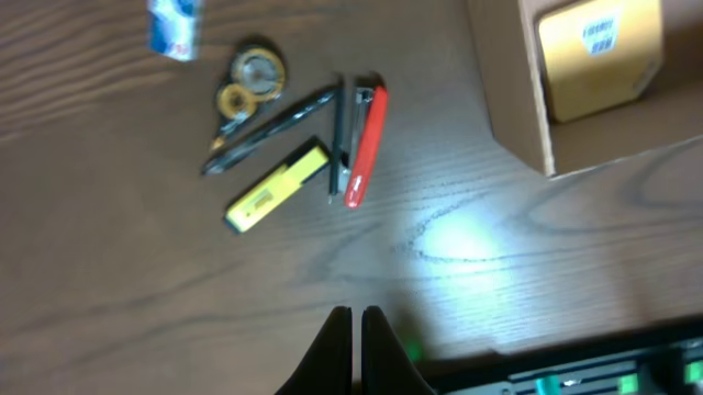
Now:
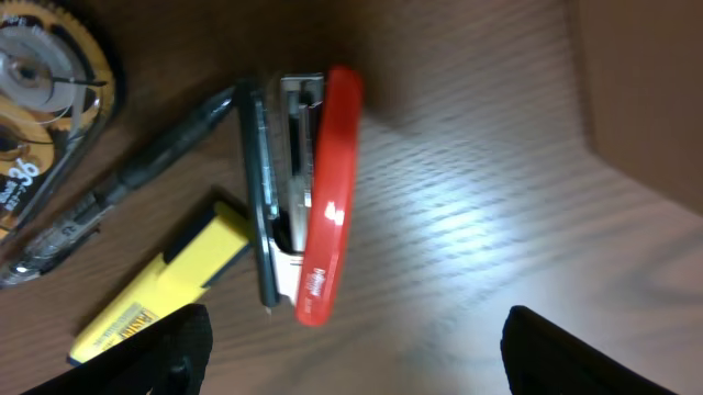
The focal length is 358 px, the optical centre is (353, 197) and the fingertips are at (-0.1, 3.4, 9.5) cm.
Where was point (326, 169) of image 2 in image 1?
[369, 128]
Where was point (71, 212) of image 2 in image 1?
[251, 138]
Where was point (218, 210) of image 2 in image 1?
[316, 144]
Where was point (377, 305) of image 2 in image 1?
[383, 211]
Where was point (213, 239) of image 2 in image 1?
[313, 157]
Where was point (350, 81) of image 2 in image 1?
[384, 93]
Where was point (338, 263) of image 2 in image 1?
[368, 174]
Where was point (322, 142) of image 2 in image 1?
[369, 116]
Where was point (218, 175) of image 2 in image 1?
[318, 129]
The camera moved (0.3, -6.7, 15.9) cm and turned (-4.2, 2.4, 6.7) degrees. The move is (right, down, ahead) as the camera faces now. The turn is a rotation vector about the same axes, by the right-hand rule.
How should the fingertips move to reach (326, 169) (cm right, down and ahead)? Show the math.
Match in image 1: (369, 128)
Lens distortion: small
Corrected for the turn = (369, 128) rotated by (4.2, -2.4, -6.7) degrees = (344, 100)
Disparity in y = 100 - 169 = -69 px
Pixels from centre = 100 - 197 = -97 px
Depth = (focal length · move down - pixels from centre · move ahead) / disparity = (358 · (-6.7) - (-97) · 15.9) / (-69) = (-2398.6 - (-1542.3)) / (-69) = -856.3 / (-69) = 12.4 cm
Right of the camera = (x - centre x) · depth / focal length = (326 - 353) · 12.4 / 358 = -0.9 cm
Down from the camera = (y - centre y) · depth / focal length = (169 - 197) · 12.4 / 358 = -1.0 cm
From the fingertips = (right, down, depth) - fingertips = (-0.9, -1.0, 12.4) - (-0.1, 3.4, 9.5) = (-0.8, -4.4, 2.9) cm
If I closed now, would that point be between the fingertips? no
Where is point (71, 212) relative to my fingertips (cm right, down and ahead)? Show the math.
Match in image 1: (251, 138)
Lens distortion: small
Corrected for the turn = (251, 138) rotated by (4.2, -2.4, -6.7) degrees = (225, 123)
Disparity in x = 225 - 71 = 154 px
Pixels from centre = 225 - 353 = -128 px
Depth = (focal length · move right - pixels from centre · move ahead) / disparity = (358 · 0.3 - (-128) · 15.9) / 154 = (107.4 - (-2035.2)) / 154 = 2142.6 / 154 = 13.9 cm
Right of the camera ≈ -11.1 cm
Down from the camera ≈ 0.6 cm
From the fingertips = (right, down, depth) - fingertips = (-11.1, 0.6, 13.9) - (-0.1, 3.4, 9.5) = (-11.0, -2.8, 4.4) cm
If I closed now, would that point be between the fingertips? no
